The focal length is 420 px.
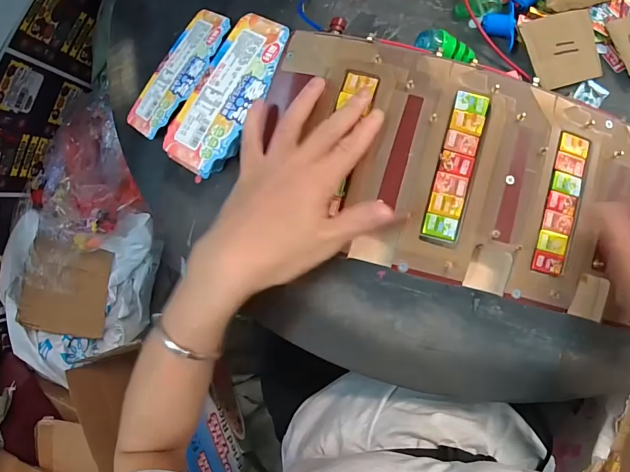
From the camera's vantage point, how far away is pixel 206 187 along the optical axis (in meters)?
0.426

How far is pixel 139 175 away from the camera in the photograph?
0.450 m

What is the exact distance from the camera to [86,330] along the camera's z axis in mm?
834

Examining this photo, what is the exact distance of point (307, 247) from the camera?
11.00 inches

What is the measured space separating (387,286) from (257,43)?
26.8 cm

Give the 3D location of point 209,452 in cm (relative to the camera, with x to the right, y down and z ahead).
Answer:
(-23.3, 40.1, 73.5)

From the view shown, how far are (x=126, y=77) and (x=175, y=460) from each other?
1.383 feet

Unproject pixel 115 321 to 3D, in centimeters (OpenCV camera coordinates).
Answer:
(-47.0, 16.7, 88.0)

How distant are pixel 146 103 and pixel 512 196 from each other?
399 mm

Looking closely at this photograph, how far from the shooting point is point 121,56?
466 millimetres

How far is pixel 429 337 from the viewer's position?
37.5 cm

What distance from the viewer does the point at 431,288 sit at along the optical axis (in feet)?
1.232

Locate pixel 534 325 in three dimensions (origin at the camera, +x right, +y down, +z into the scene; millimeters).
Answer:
(208, 84, 357)

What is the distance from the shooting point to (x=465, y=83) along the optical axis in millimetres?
315

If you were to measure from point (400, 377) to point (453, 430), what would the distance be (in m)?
0.081

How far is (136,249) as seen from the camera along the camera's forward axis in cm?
84.3
